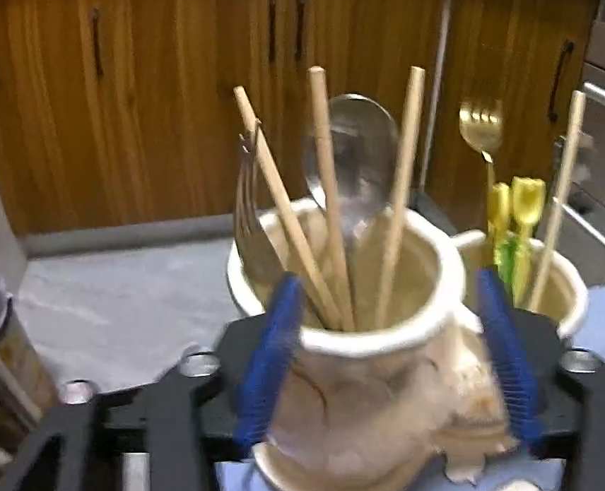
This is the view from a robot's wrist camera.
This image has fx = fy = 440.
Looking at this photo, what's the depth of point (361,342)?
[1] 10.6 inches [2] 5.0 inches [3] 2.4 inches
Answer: [2] 5.0 inches
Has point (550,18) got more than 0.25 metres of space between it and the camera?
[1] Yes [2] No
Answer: [1] Yes
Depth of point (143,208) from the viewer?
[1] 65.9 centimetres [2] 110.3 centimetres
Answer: [2] 110.3 centimetres
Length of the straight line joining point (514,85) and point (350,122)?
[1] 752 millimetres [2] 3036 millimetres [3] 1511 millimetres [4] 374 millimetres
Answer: [1] 752 millimetres
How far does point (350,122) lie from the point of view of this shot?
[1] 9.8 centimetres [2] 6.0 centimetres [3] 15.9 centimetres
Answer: [3] 15.9 centimetres
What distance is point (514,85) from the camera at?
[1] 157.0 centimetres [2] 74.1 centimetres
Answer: [2] 74.1 centimetres
